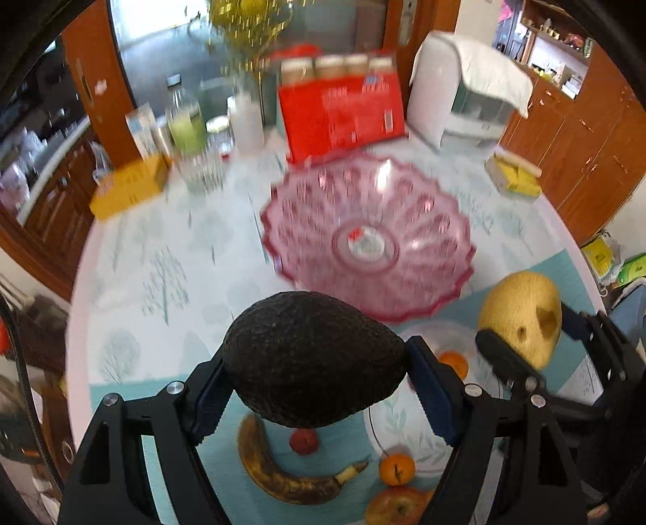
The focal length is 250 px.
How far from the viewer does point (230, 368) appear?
0.08m

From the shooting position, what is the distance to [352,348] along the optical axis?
0.276 ft

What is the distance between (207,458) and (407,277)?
0.35 metres

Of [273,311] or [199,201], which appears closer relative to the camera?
[273,311]

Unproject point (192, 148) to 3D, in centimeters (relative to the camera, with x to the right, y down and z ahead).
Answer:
(-26.5, -25.7, 41.2)

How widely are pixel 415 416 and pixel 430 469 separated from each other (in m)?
0.08

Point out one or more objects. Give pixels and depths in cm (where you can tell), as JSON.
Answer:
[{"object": "brown banana", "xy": [283, 477], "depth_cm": 19.0}, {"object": "small red fruit", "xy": [304, 441], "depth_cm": 21.1}, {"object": "apple", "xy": [394, 507]}, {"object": "dark avocado", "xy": [311, 360], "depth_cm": 7.7}, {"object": "empty pink glass bowl", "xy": [368, 242]}]

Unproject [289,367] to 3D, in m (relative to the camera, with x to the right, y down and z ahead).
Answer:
(-0.010, 0.030, 0.075)

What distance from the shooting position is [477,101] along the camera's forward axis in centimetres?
36.4

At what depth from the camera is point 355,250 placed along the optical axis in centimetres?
34.9

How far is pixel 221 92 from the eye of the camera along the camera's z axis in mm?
430

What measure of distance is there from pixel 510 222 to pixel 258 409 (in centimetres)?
55.6

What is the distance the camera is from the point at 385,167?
0.36 meters

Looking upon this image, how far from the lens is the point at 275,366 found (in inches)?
2.94

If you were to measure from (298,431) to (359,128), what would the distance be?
496 mm

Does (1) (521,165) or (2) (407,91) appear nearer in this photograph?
(1) (521,165)

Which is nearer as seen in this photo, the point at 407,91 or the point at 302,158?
the point at 302,158

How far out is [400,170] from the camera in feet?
1.18
